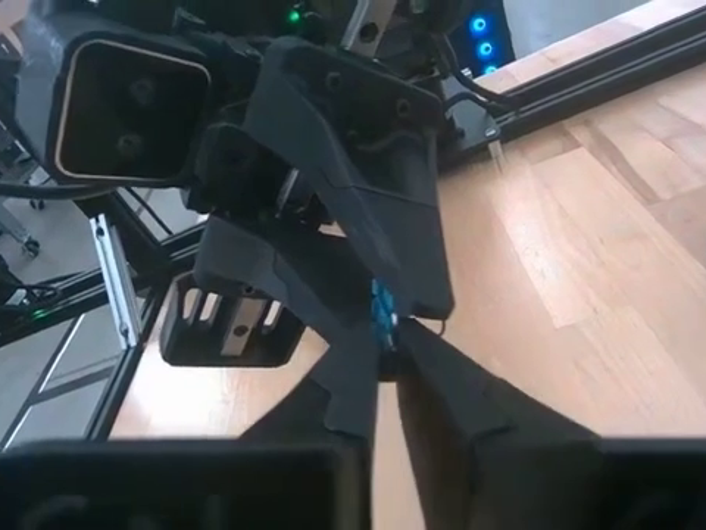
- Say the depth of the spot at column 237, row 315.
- 0.195 m
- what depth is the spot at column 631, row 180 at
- 0.370 m
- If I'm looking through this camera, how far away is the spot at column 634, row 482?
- 0.035 m
